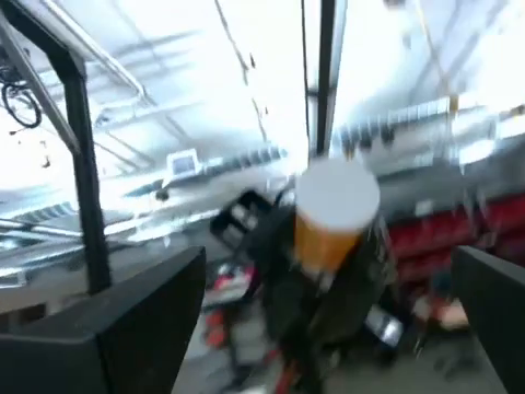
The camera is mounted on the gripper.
Hey, how wide's the white cap near <338, 190>?
4.3 centimetres
